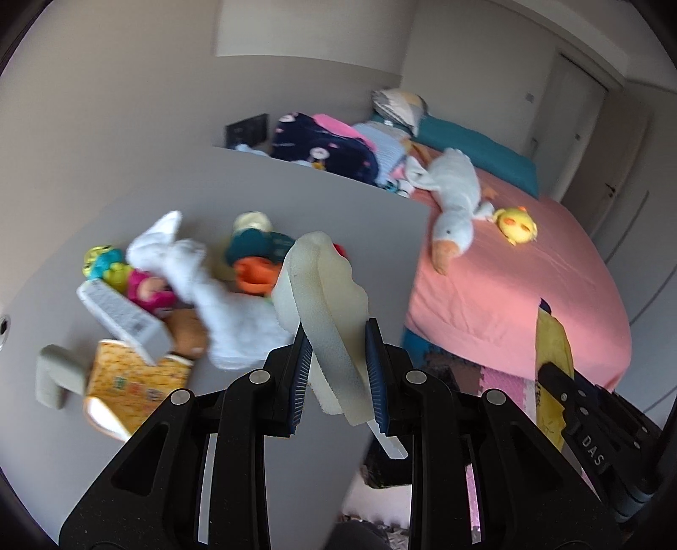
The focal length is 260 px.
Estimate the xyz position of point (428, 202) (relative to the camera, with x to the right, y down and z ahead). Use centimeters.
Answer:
(36.1, -27.7, 99.2)

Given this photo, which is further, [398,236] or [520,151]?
[520,151]

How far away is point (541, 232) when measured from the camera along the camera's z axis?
1104 mm

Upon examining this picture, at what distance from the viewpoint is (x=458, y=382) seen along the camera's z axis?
949mm

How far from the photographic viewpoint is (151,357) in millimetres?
142

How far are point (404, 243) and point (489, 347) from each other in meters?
0.853

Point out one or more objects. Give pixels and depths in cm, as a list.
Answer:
- white box (123, 313): 15.0 cm
- yellow wrapper (552, 339): 14.4 cm
- yellow printed carton (127, 381): 14.0 cm
- grey table (212, 191): 36.4 cm
- white plush (191, 271): 19.2 cm

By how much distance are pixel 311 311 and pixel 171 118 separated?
498 mm

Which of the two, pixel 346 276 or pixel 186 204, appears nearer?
pixel 346 276

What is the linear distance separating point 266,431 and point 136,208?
413 mm

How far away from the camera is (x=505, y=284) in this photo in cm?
76.8

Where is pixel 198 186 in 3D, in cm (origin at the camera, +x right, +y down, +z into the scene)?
(-23.4, -13.9, 37.1)

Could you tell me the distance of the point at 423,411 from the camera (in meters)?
0.062

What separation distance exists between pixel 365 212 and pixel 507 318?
763mm

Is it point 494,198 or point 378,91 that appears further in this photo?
point 378,91

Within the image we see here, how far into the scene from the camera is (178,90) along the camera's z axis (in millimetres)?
330

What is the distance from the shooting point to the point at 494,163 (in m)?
1.529

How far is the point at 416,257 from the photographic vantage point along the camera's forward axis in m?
0.324
